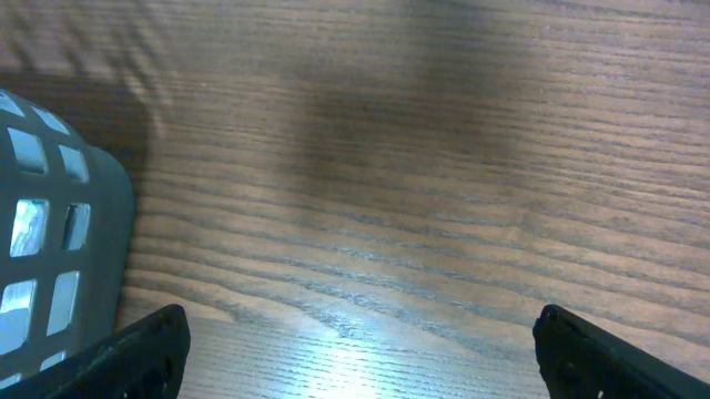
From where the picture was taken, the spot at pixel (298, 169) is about 0.205 meters away.
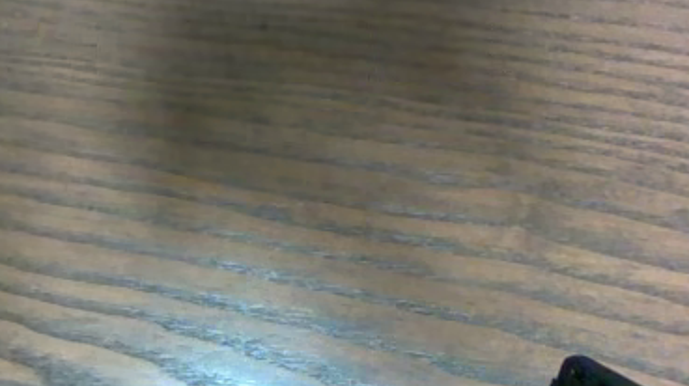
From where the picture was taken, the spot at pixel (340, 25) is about 0.203 meters away.
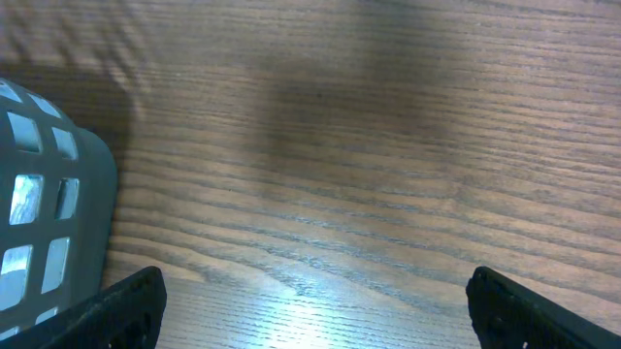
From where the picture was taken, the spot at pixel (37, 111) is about 0.157 meters away.
